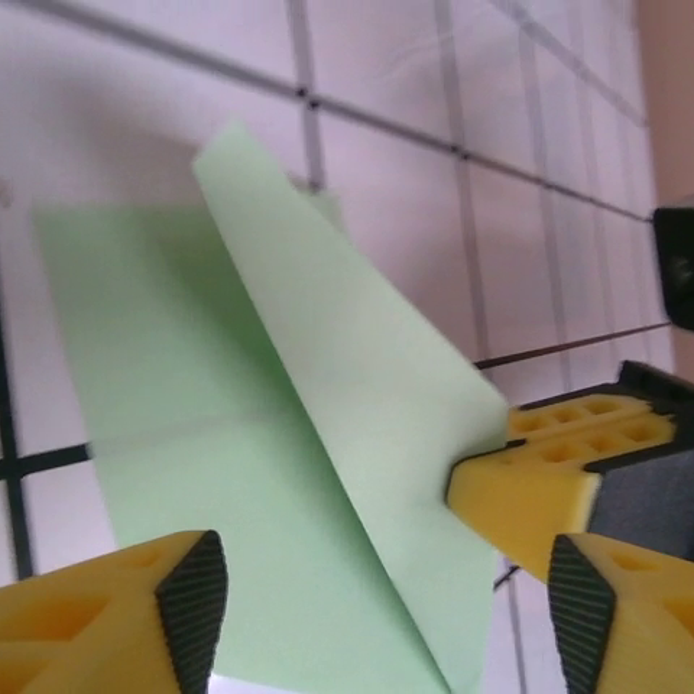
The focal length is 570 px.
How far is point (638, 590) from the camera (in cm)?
7.0
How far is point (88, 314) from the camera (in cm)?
12.9
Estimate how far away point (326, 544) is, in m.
0.180
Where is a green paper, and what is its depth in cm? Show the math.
Pixel: (396, 404)
Edges: (315, 427), (460, 355)
Apparent span = √((460 - 315)² + (427 - 355)²) = 162 px
Real span ≈ 4.2 cm
Distance from the camera = focal length × real span / apparent span = 570 × 4.2 / 162 = 14.8 cm
